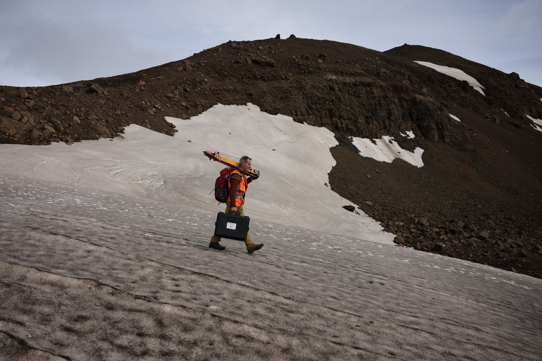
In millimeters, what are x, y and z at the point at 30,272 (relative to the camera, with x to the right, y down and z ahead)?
(-2730, 1050, 3734)

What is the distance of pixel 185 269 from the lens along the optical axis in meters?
5.16

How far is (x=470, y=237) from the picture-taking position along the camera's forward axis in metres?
20.3

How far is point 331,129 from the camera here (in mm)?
34288

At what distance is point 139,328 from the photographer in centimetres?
308

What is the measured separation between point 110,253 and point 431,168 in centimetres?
3417

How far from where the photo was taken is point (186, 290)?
14.1 feet

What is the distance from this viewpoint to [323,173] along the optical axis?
26.9 m

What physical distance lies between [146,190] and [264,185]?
6934mm

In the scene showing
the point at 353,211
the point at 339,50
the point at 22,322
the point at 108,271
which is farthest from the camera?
the point at 339,50

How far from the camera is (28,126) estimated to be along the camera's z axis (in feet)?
55.5

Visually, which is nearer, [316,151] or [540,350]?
[540,350]

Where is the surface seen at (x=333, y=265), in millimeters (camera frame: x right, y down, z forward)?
(1376, 1907, 7920)

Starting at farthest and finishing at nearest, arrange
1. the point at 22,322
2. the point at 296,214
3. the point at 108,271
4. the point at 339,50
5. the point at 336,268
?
the point at 339,50 > the point at 296,214 > the point at 336,268 > the point at 108,271 > the point at 22,322

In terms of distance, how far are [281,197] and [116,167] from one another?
8595mm

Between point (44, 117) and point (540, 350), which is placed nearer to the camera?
point (540, 350)

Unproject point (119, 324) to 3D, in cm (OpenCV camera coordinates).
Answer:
(-140, 133, 310)

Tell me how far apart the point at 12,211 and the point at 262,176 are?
14.8 metres

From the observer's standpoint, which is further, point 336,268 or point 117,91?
point 117,91

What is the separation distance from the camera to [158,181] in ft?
53.1

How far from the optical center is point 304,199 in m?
20.1

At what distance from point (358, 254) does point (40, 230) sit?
8195 mm

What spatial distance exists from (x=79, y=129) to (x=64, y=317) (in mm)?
19241
